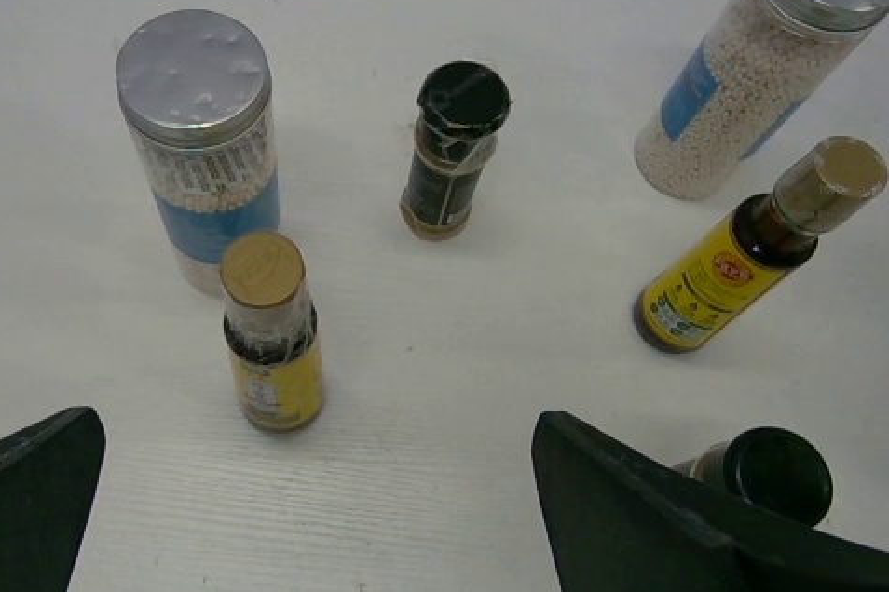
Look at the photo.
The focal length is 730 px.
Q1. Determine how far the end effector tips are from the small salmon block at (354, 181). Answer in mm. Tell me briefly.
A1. I can't answer that: there isn't a small salmon block in the photo.

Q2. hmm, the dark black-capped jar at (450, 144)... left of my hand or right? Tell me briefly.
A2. Confirmed: right.

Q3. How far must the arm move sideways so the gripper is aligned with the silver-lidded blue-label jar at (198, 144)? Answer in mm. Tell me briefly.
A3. For the silver-lidded blue-label jar at (198, 144): 49 mm to the left.

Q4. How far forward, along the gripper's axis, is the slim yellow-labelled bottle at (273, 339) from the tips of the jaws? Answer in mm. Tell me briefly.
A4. Around 87 mm to go.

